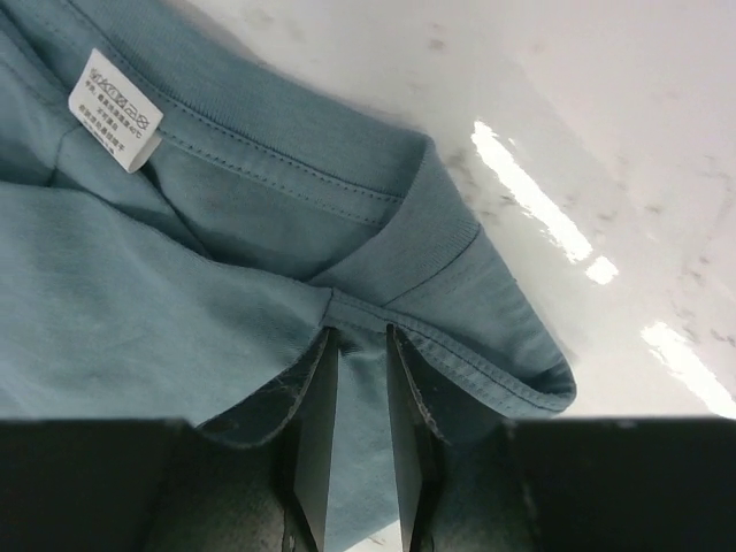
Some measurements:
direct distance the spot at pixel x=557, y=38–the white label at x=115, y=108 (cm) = 12
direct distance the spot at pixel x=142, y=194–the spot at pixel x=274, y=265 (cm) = 4
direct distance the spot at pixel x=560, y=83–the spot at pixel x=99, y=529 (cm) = 13
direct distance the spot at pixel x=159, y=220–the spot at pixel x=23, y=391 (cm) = 10
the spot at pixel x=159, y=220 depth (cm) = 14
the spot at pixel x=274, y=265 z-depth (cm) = 14
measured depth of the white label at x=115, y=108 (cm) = 12
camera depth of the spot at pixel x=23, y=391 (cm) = 17
